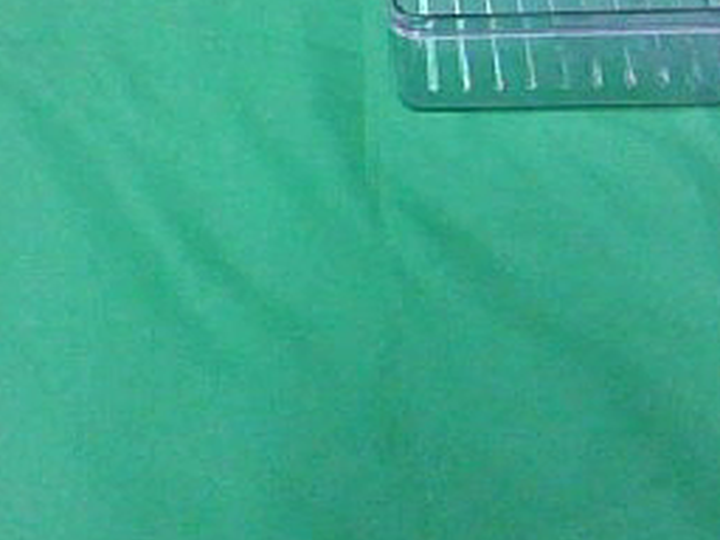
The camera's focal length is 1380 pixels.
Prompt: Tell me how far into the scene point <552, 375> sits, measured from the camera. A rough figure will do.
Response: 41 cm

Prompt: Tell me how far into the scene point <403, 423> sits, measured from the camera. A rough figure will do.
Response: 40 cm

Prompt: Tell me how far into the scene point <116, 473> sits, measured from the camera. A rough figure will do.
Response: 39 cm

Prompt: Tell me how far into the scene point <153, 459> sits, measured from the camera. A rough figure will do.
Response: 39 cm

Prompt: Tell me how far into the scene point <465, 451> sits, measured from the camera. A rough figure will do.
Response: 40 cm

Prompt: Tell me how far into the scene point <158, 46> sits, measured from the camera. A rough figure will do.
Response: 47 cm

